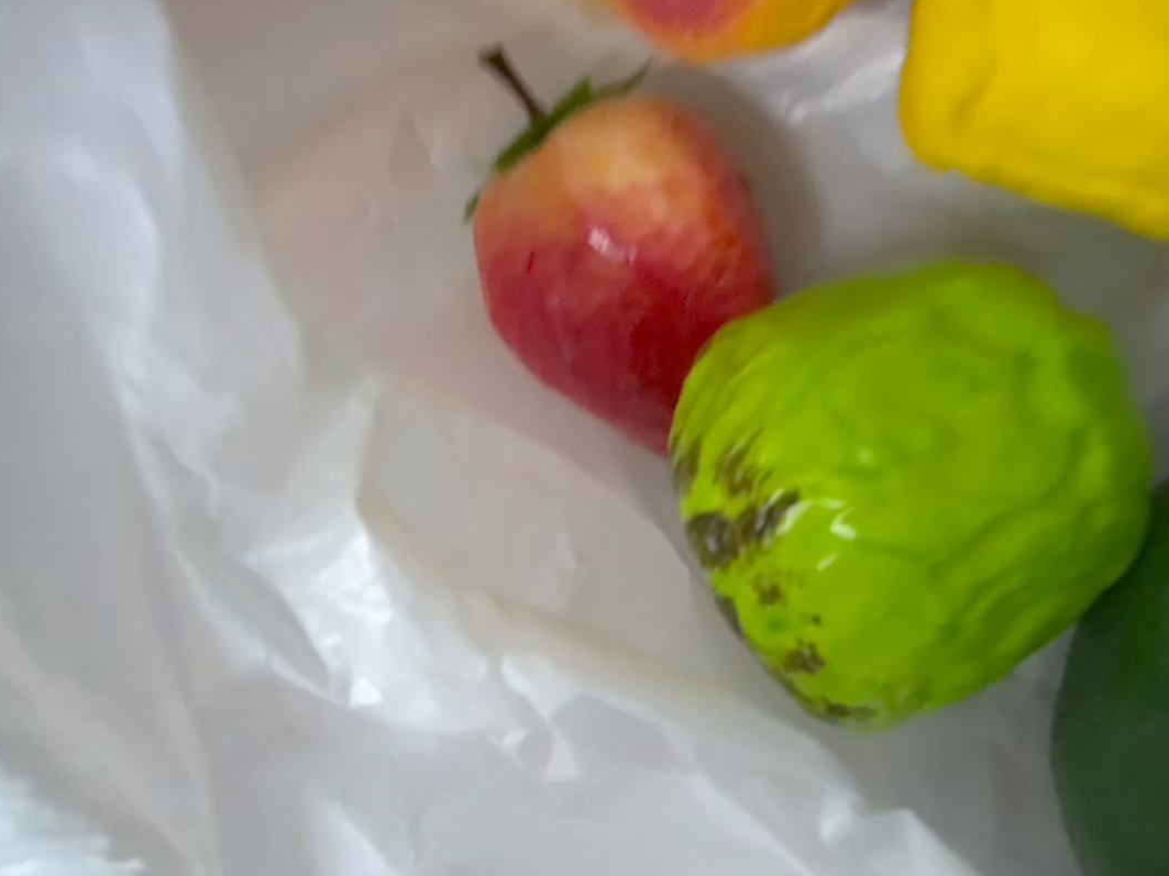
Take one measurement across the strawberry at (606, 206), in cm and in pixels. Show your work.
True size ≈ 5.5 cm
Edge pixels: (508, 346), (676, 107)
Apparent size = √((676 - 508)² + (346 - 107)²) = 292 px
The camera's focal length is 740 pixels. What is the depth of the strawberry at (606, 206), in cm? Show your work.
Distance = focal length × true size / apparent size = 740 × 5.5 / 292 = 13.9 cm
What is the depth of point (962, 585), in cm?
10.7
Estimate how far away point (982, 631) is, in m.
0.112
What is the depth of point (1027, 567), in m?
0.108
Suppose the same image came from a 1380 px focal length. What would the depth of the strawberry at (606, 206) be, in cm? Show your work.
Distance = focal length × true size / apparent size = 1380 × 5.5 / 292 = 26.0 cm
